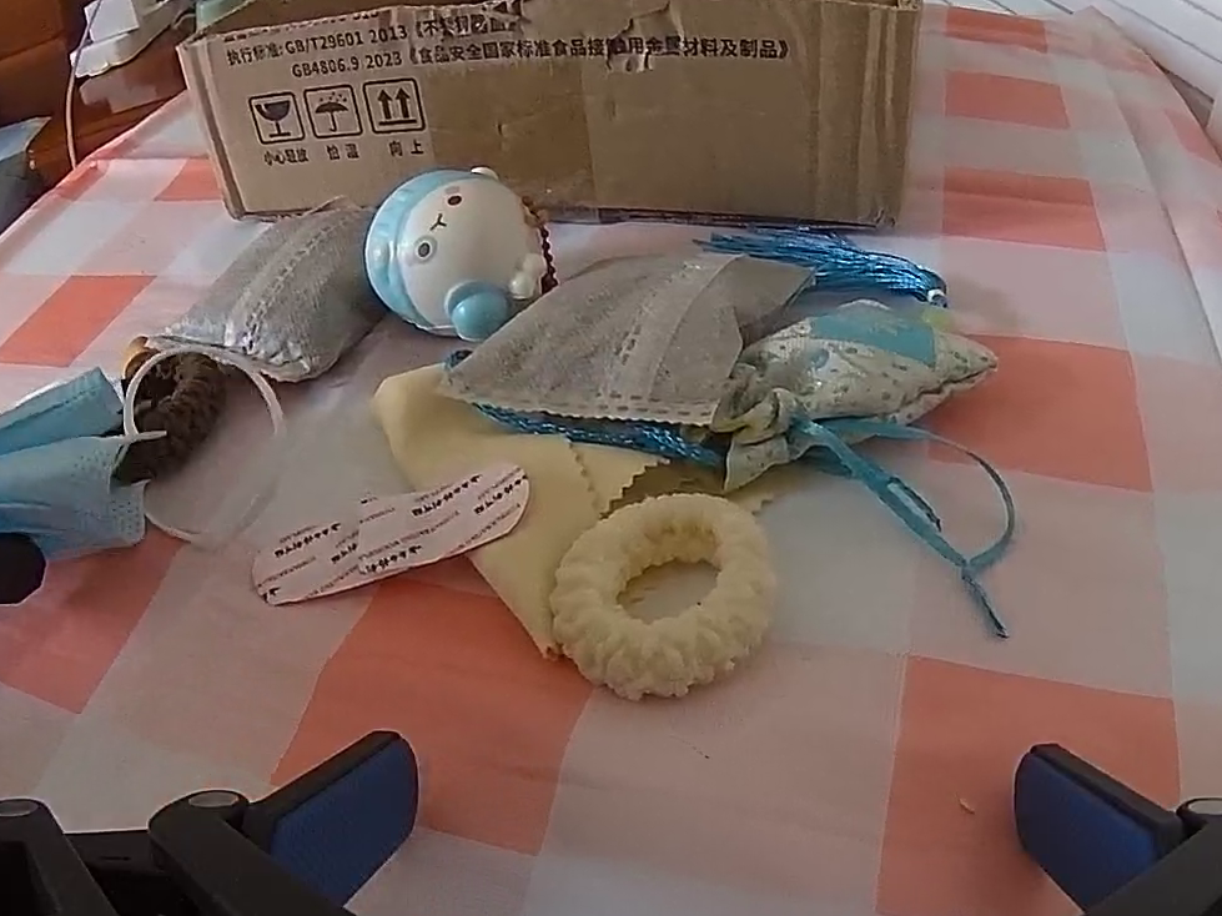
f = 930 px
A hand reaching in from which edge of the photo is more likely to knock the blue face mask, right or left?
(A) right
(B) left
B
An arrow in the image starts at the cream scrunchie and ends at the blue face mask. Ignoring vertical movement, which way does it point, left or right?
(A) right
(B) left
B
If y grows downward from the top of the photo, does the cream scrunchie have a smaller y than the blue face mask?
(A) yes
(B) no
B
